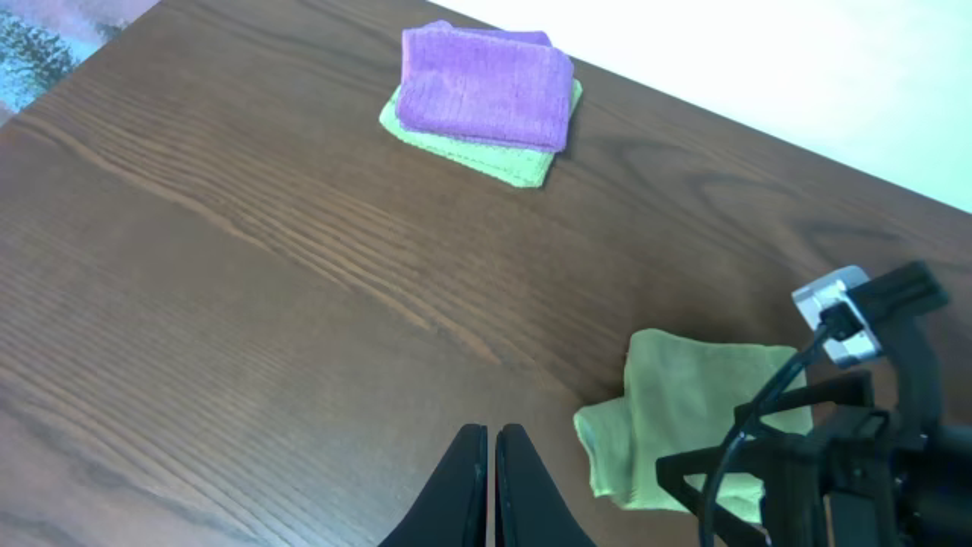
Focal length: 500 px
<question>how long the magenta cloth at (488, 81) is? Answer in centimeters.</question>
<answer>15.2 centimeters</answer>
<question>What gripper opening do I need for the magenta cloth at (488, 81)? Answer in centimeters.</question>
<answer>10.0 centimeters</answer>
